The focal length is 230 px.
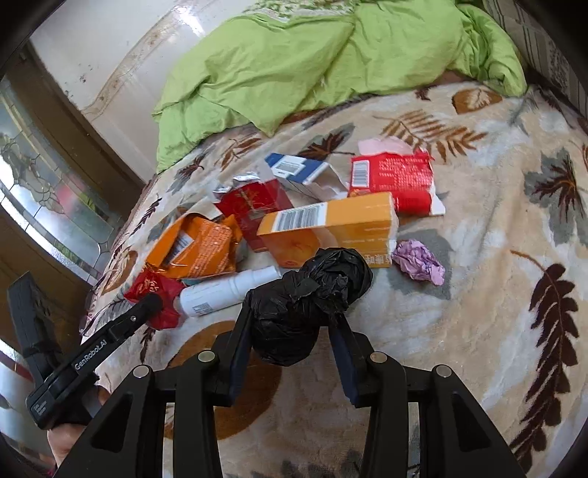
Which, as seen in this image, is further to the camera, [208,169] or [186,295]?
[208,169]

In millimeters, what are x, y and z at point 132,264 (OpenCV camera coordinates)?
(-311, 22, 365)

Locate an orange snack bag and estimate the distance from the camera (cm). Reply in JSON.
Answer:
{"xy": [199, 243], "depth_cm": 16.9}

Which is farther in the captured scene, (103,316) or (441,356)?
(103,316)

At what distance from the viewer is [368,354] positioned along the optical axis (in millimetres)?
75

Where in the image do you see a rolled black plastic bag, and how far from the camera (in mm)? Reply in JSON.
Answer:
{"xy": [305, 302], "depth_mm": 103}

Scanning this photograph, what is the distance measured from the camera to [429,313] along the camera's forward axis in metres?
0.124

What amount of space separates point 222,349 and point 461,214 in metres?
0.199

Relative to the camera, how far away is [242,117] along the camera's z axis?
1.359ft

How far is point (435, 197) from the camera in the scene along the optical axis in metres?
0.169

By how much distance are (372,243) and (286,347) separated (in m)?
0.091

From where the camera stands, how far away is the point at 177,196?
44.3 cm

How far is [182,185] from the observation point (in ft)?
1.532

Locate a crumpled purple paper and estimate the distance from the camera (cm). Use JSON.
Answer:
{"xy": [419, 261], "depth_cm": 12.9}

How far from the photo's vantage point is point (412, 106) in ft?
0.895

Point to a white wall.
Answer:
(110, 44)

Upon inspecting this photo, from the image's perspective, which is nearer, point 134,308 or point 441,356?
point 441,356

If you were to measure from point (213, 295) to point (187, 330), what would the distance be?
0.059m

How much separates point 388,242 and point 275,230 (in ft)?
0.274

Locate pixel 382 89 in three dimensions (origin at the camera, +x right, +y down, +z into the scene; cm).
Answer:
(18.2, -32.5, 33.2)

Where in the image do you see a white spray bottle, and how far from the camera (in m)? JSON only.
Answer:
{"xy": [228, 291], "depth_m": 0.189}

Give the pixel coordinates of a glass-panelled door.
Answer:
[47, 184]

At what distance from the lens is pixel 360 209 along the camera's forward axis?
0.476 feet
